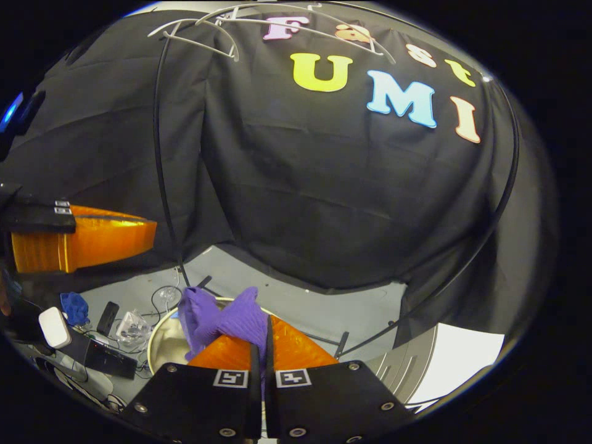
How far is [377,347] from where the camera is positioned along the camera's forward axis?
0.787 m

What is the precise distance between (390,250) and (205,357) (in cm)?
107.8

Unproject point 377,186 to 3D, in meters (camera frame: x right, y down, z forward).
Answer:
(0.386, -0.186, 0.868)

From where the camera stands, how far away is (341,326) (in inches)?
35.41

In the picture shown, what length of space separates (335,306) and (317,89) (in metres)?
1.265

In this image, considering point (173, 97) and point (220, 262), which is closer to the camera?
point (173, 97)

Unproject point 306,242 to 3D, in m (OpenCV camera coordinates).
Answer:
(0.061, 0.127, 1.078)

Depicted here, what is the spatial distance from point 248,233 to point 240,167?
0.437m

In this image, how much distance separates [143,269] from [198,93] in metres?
1.245

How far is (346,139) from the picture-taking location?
32.06 inches

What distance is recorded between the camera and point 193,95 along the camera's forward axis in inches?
29.30

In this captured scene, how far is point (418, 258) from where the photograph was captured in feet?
3.138

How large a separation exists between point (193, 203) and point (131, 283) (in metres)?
0.728

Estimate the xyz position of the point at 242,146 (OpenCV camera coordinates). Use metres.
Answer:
(-0.265, -0.447, 0.933)

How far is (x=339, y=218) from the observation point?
0.980 meters

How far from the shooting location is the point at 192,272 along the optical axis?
104.7 centimetres

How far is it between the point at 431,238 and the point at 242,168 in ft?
3.589

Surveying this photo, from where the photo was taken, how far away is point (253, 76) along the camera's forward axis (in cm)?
74.5

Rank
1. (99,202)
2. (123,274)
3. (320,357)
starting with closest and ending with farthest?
(320,357) → (99,202) → (123,274)

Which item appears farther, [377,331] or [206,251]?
[206,251]

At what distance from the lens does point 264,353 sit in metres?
0.091

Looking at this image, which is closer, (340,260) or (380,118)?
(380,118)

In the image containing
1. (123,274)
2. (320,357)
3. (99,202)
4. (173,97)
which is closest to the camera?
(320,357)
